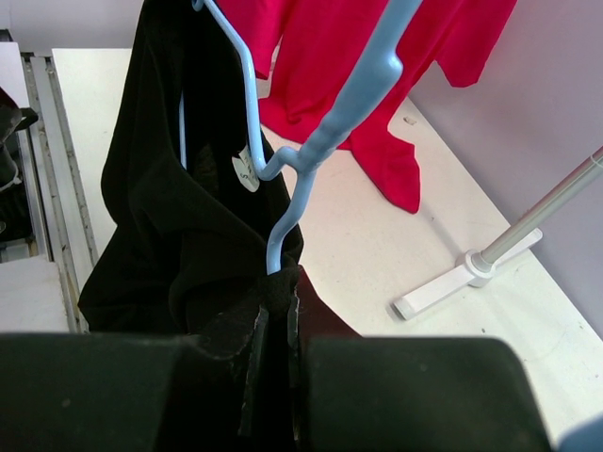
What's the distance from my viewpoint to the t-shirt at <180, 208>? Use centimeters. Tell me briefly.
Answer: The camera is separated from the t-shirt at <180, 208> by 17.6cm.
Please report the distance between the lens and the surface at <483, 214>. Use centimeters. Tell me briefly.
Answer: From the lens, the surface at <483, 214> is about 70.7cm away.
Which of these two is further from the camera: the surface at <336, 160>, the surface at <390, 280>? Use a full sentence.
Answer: Of the surface at <336, 160> and the surface at <390, 280>, the one sitting further away is the surface at <336, 160>.
